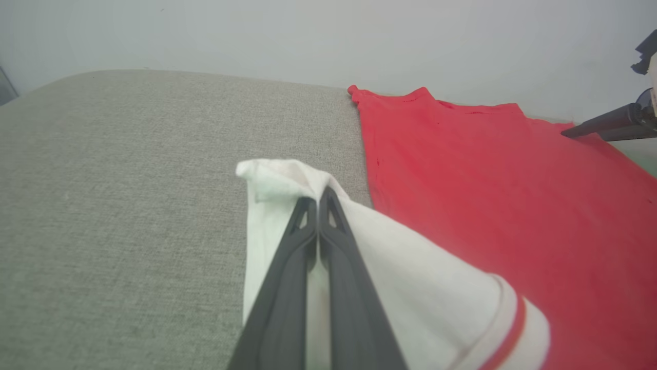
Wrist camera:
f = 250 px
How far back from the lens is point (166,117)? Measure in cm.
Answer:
23.8 cm.
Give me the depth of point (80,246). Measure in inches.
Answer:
Estimated at 5.2 in.
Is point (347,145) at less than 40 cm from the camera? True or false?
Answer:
True.
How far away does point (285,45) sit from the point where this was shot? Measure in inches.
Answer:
Point (285,45) sits about 18.7 in away.
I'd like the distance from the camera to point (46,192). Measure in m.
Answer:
Estimated at 0.158 m.
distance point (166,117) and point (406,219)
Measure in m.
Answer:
The distance is about 0.234 m.
